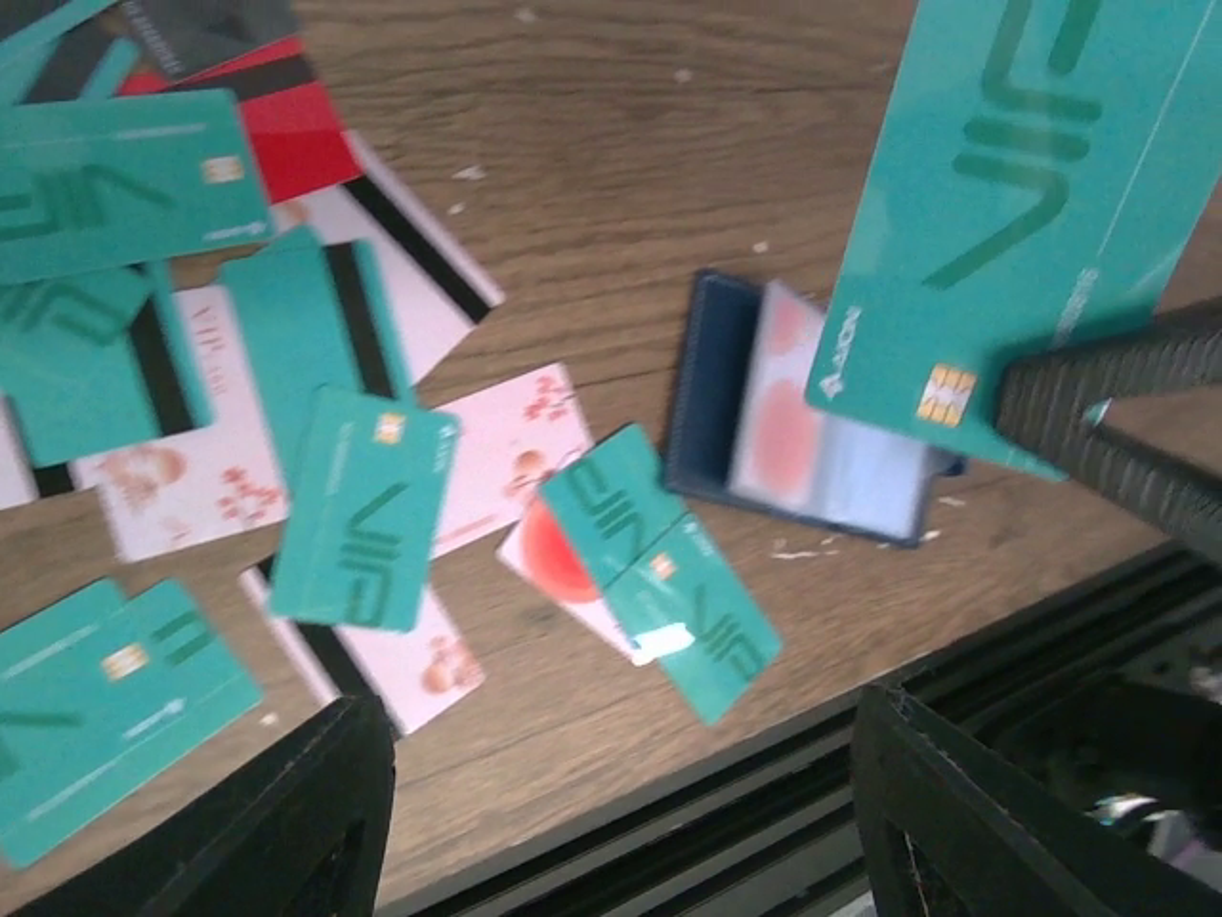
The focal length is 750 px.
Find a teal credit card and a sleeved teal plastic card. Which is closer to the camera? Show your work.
Teal credit card: at (1041, 182), depth ≈ 12.8 cm
Sleeved teal plastic card: at (100, 373), depth ≈ 24.6 cm
Depths: 12.8 < 24.6
Closer to the camera: teal credit card
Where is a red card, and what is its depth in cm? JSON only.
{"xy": [294, 128], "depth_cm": 27.3}
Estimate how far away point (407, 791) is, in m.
0.287
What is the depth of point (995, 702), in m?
0.420
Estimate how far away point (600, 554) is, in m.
0.320
